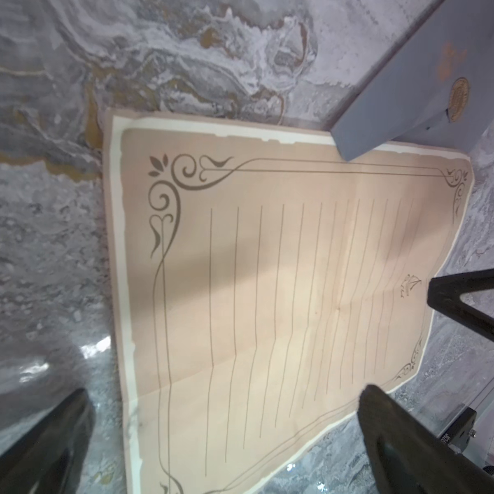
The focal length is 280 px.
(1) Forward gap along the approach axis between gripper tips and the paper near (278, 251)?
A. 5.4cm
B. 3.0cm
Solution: A.
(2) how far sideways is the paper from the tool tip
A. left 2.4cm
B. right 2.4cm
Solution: B.
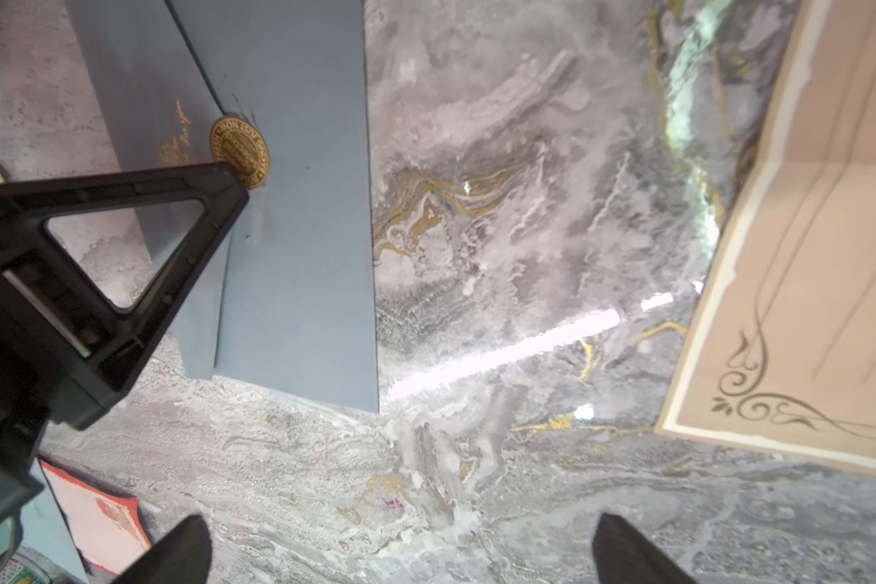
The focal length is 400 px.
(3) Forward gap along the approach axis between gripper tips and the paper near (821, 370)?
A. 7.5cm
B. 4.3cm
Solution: B.
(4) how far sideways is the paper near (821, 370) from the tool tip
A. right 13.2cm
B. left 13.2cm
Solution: A.
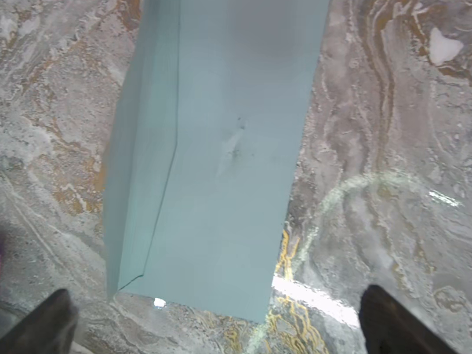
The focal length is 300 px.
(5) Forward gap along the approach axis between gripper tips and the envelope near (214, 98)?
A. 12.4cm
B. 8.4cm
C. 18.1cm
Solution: A.
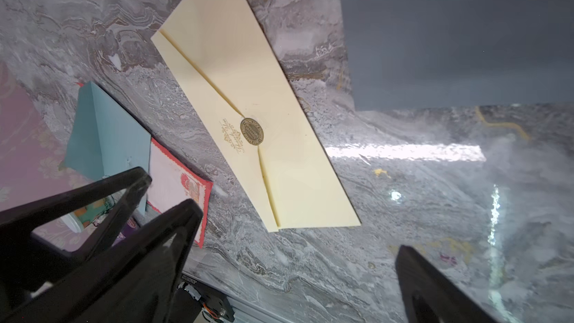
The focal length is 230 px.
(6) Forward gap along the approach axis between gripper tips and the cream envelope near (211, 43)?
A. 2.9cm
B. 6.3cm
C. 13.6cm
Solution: C.
